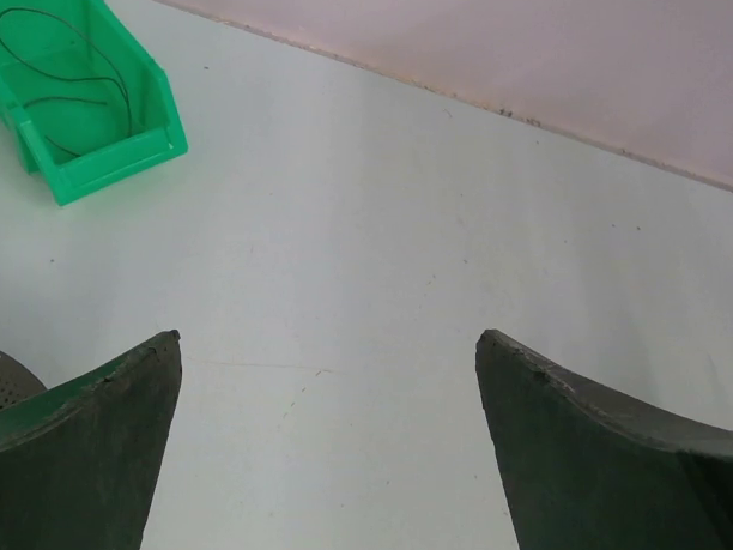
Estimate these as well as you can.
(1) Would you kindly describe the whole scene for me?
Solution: The view looks down on a whitish surface with small specks and scratches, bordered by a pale pinkish area at the top right. A green open container with a thin dark cord-like strand in it sits in the upper left corner, and part of a dark, round-edged object with small dots shows at the left edge. Two dark gripper fingers come in from the lower corners, with nothing held between them.
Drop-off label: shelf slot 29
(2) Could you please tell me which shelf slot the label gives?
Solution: Shelf slot 29
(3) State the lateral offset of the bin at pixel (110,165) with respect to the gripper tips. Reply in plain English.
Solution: The sideways correction needed to align the end effector with the bin at pixel (110,165) is 0.179 m left.
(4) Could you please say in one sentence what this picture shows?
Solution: A pale, slightly marked surface is seen from above, with a green basket at the upper left and two dark gripper fingers reaching in from the bottom.
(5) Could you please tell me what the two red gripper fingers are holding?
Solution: The gripper fingers are dark, not red, and they aren't holding anything.
